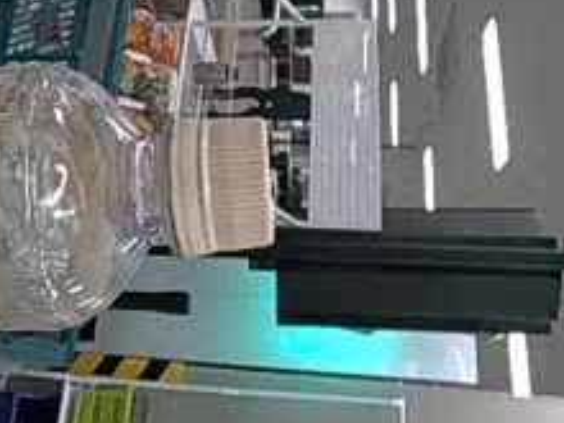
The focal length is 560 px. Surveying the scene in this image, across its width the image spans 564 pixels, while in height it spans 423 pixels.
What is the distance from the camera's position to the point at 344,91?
1701 millimetres

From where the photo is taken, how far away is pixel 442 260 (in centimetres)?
147.8

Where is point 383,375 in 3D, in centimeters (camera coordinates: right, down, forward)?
(37.0, 61.9, 218.6)

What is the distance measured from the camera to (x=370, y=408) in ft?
6.90

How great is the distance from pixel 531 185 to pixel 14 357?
4.04m

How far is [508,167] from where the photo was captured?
4.39 meters

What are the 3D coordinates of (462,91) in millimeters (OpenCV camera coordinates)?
(1719, -1173, 5712)

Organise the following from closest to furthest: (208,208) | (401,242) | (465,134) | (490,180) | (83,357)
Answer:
(208,208)
(401,242)
(83,357)
(490,180)
(465,134)

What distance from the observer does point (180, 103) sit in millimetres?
1447

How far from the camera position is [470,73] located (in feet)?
18.20

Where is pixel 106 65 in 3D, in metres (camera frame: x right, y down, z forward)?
(-0.181, -0.151, 0.552)

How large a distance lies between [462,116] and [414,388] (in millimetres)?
4072

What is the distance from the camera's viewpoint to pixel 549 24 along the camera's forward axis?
394.4 centimetres

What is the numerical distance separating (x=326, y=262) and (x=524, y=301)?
1.644 ft

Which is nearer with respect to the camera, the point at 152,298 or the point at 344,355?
the point at 152,298

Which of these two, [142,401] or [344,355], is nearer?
[142,401]

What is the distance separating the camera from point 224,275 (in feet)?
7.54

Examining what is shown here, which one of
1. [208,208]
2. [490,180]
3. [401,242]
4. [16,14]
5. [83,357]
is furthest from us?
[490,180]

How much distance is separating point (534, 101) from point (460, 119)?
1654 mm

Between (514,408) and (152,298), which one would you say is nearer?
(152,298)

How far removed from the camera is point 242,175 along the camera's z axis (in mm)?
127

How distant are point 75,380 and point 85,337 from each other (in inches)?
15.99

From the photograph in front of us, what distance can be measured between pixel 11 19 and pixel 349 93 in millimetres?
1232
